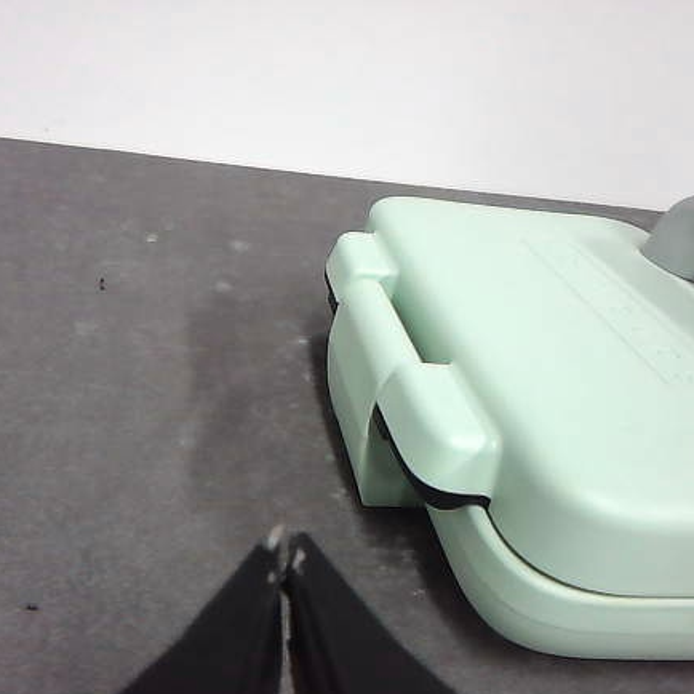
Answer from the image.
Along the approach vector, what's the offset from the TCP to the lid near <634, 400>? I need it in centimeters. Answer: Approximately 12.2 cm.
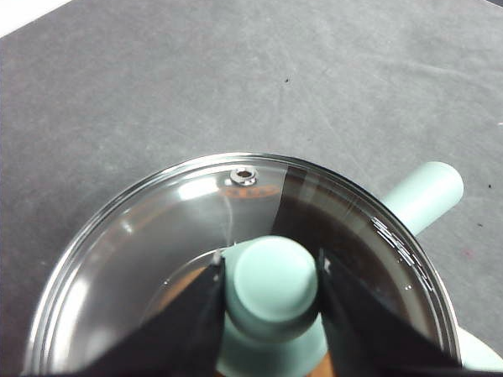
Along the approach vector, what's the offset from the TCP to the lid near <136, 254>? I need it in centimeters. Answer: Approximately 4.5 cm.
